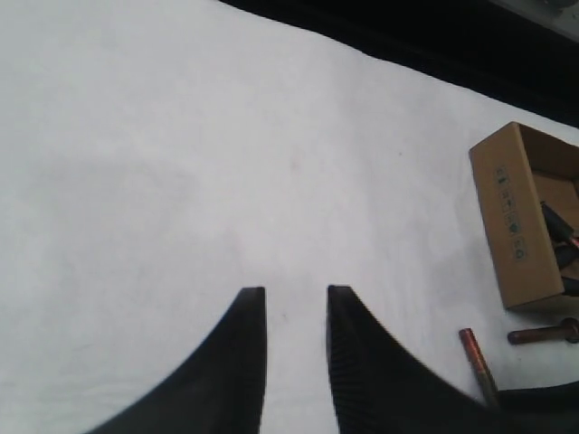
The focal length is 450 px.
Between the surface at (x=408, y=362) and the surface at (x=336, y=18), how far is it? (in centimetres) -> About 41.7 cm, straight-line.
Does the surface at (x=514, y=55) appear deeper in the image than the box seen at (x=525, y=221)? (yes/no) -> Yes.
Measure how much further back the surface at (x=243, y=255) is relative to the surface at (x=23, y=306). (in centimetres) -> 6.0 cm behind.
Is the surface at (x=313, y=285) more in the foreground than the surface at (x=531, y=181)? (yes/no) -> Yes.
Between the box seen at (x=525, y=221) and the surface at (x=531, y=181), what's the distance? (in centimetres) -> Around 3.3 cm, point to point.
